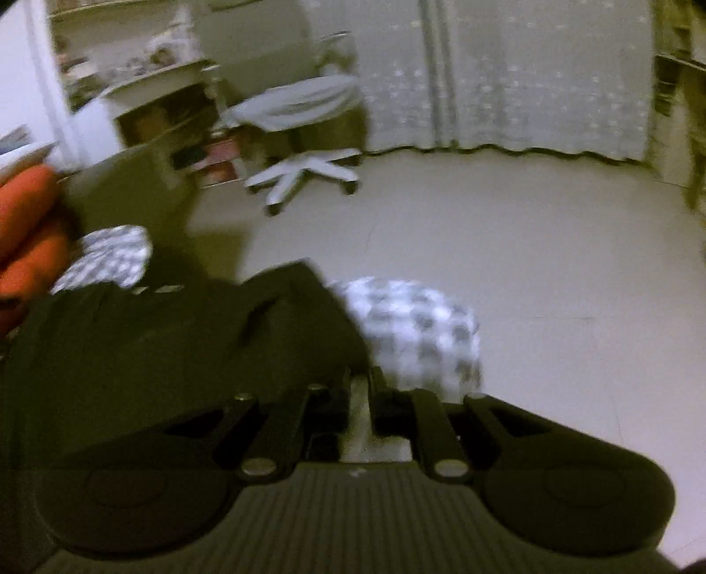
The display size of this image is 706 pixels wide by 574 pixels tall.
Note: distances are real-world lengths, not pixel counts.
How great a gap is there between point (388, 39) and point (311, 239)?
3.326 ft

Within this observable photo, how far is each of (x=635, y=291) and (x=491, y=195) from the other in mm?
685

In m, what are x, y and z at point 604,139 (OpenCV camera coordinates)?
(1.237, -0.768, 1.141)

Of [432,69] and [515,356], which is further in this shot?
[432,69]

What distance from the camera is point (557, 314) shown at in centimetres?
76.1

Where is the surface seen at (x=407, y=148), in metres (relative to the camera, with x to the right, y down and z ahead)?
(0.281, -0.770, 1.602)

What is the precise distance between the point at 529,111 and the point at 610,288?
95.4 centimetres

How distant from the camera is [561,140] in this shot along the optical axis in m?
1.241

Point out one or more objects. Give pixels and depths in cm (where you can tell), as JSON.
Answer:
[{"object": "floor", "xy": [530, 246], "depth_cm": 96.8}, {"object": "dark garment", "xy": [177, 335]}]

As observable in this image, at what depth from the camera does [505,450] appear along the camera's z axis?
0.062 metres

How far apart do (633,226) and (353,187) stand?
1.195 m

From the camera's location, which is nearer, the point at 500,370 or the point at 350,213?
the point at 500,370

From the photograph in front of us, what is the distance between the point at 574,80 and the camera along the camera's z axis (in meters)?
1.023

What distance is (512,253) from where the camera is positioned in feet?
3.157

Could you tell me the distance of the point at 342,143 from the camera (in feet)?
4.802

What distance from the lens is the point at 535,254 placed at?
36.80 inches

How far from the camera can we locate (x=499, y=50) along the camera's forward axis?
106.5cm

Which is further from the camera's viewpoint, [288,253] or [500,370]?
[288,253]
